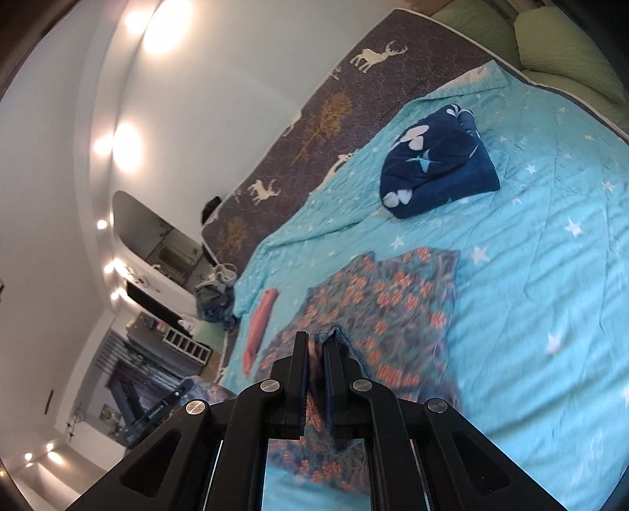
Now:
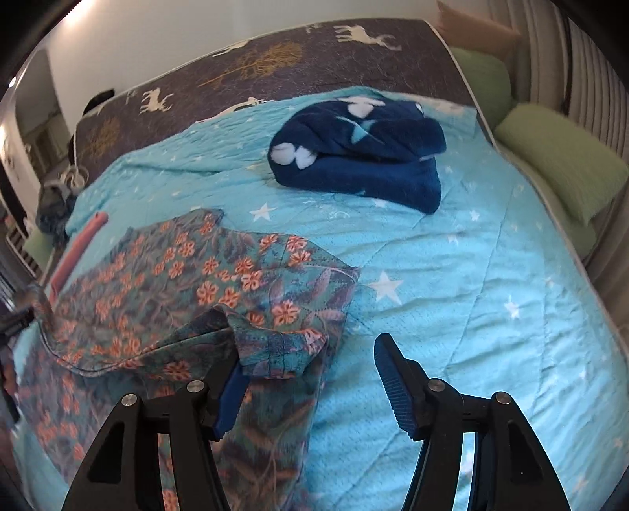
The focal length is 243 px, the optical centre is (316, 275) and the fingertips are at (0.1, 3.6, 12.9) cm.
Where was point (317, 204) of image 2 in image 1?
[427, 221]
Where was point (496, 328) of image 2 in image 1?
[559, 248]
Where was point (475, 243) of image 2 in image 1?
[535, 193]
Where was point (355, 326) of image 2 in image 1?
[467, 283]
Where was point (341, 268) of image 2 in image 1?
[448, 254]
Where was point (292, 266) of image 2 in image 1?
[423, 264]
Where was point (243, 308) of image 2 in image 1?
[405, 297]
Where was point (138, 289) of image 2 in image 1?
[336, 318]
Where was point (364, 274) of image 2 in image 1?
[465, 252]
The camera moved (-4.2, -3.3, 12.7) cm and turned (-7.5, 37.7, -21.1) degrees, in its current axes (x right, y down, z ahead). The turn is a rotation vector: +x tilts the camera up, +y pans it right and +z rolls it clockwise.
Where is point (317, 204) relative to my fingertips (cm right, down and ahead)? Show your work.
Match in image 1: (427, 221)
Lens distortion: too large to triangulate
Estimated depth ~ 26.1 cm
Right of the camera ~ 0.1 cm
Down from the camera ~ -7.8 cm
Offset = (right, down, depth) - fingertips = (0.1, -7.8, 26.1) - (0.1, 3.6, 12.9) = (0.0, -11.4, 13.2) cm
Between the fingers? no
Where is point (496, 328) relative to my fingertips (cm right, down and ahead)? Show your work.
Match in image 1: (559, 248)
Lens distortion: too large to triangulate
Estimated depth ~ 16.0 cm
Right of the camera ~ 15.2 cm
Down from the camera ~ 4.5 cm
Offset = (right, down, depth) - fingertips = (15.2, 4.5, 16.0) - (0.1, 3.6, 12.9) = (15.1, 0.9, 3.1) cm
Between the fingers? no
